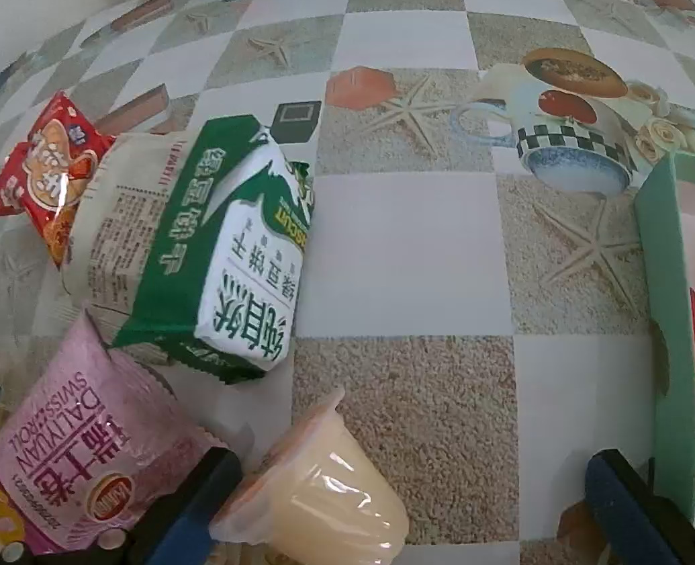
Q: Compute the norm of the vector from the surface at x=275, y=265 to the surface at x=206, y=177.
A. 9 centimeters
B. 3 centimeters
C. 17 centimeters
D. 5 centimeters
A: B
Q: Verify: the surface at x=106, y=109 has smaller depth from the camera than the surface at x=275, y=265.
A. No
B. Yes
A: A
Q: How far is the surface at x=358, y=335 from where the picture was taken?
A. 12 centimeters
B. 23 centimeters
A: A
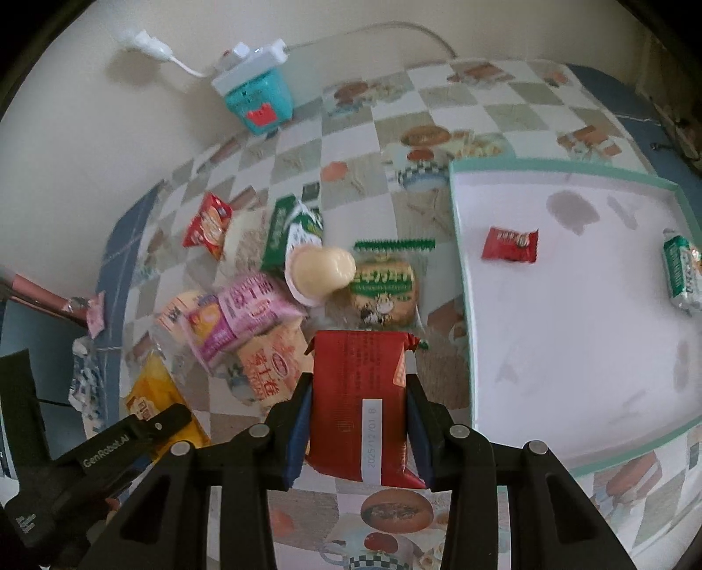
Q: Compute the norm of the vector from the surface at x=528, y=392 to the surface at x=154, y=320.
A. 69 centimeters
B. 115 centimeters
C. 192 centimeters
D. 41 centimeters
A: D
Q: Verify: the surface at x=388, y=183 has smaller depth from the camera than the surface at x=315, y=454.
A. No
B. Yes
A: A
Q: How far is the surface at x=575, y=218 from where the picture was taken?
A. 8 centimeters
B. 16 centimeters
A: B
